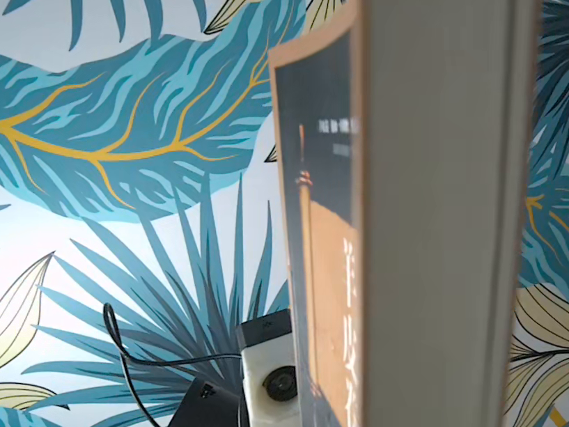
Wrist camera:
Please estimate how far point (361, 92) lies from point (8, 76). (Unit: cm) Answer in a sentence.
A straight line from point (361, 92) to point (8, 76) would be 69.6cm long.
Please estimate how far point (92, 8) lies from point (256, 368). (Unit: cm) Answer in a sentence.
A straight line from point (92, 8) to point (256, 368) would be 52.9cm long.
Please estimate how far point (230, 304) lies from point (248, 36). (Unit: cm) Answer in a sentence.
A straight line from point (230, 304) to point (248, 36) would be 31.5cm long.
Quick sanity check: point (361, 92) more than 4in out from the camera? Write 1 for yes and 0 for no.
0
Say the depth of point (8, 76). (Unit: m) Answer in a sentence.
The camera sees point (8, 76) at a depth of 0.654m.
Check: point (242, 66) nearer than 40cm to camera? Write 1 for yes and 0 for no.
0
